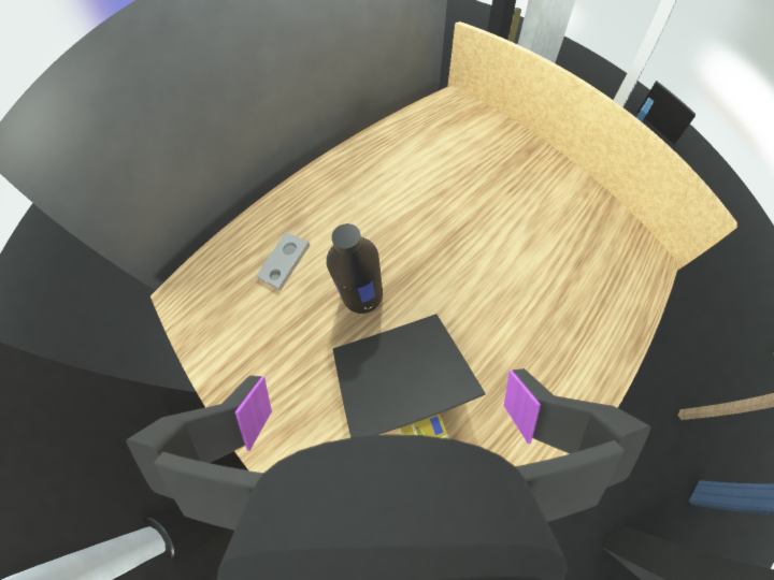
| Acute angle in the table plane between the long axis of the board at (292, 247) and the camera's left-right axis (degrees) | 63° |
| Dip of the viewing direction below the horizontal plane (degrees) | 68° |
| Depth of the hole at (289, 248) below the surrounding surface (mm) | 5 mm |
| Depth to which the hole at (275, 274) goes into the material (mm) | 9 mm |
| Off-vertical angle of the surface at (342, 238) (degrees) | 90° |
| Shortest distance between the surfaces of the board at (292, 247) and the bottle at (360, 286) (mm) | 89 mm |
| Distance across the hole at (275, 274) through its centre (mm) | 20 mm |
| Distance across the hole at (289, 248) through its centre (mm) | 24 mm |
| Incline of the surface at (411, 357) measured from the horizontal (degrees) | 32° |
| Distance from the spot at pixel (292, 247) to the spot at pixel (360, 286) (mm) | 193 mm |
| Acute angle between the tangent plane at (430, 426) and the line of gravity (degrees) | 90° |
